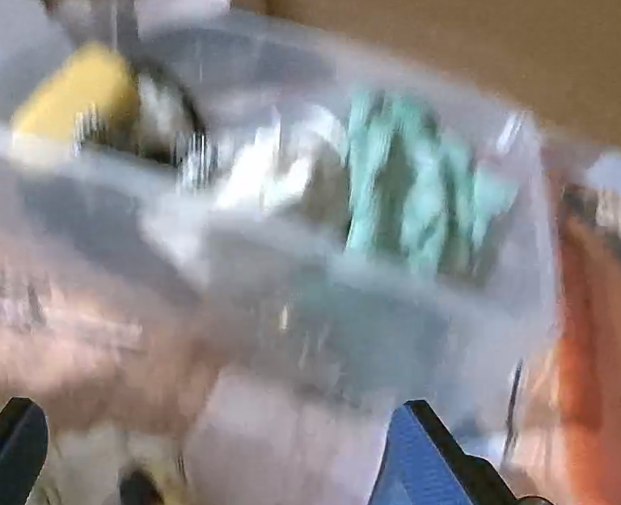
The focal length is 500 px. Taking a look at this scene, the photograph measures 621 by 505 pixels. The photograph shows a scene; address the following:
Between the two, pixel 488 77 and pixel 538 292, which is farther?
pixel 488 77

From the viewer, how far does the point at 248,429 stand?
16.2 cm

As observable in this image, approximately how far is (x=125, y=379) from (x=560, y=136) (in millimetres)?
335

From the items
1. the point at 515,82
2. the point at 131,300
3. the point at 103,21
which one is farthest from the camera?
the point at 515,82

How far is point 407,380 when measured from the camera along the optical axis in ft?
0.514

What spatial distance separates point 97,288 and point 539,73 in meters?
0.318

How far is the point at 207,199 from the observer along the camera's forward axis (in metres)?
0.137

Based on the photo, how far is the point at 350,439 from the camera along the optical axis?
0.549ft

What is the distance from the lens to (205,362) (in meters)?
0.178

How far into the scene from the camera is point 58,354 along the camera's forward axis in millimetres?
168

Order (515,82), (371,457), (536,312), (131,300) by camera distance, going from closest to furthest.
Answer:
(536,312) → (371,457) → (131,300) → (515,82)

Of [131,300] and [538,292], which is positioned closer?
[538,292]

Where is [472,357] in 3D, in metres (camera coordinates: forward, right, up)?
(0.139, 0.048, -0.030)

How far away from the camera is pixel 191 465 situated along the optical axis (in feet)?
0.484

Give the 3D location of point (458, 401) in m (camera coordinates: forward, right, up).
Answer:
(0.154, 0.050, -0.047)

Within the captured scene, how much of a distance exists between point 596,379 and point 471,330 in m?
0.133

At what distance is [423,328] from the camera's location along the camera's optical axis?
0.138 metres

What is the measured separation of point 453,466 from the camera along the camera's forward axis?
3.46 inches

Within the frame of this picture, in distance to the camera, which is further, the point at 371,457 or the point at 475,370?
the point at 371,457

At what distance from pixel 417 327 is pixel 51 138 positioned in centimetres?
15.9

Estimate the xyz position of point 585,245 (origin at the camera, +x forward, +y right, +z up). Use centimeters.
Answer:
(30.6, 19.0, 0.7)

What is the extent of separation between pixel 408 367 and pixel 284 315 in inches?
1.68

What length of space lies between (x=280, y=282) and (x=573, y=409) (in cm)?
15.3
